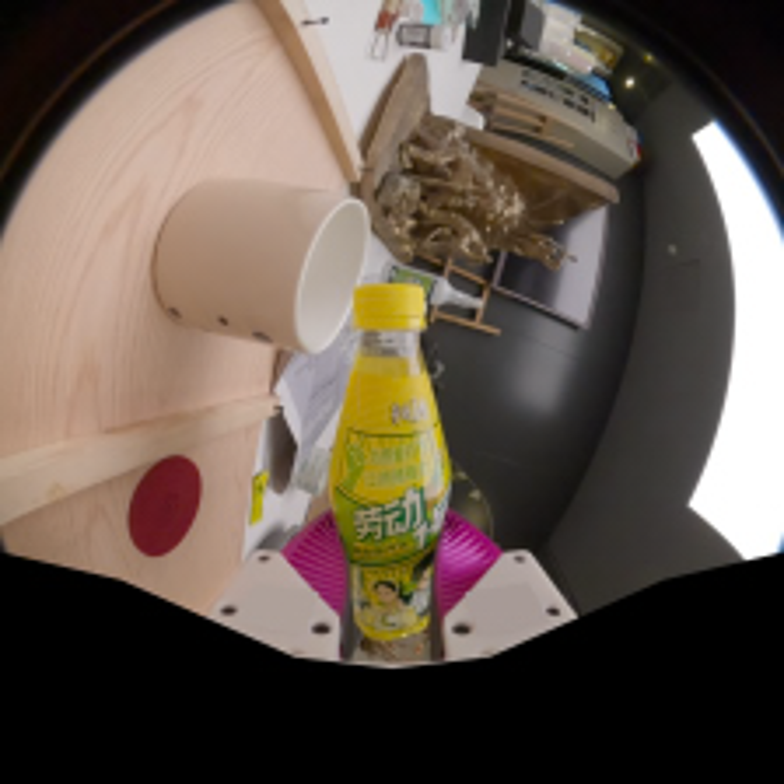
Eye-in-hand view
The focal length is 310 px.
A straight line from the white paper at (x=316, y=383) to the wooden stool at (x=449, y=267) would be 2088 mm long.
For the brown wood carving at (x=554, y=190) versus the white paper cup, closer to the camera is the white paper cup.
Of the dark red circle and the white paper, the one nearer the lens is the dark red circle.
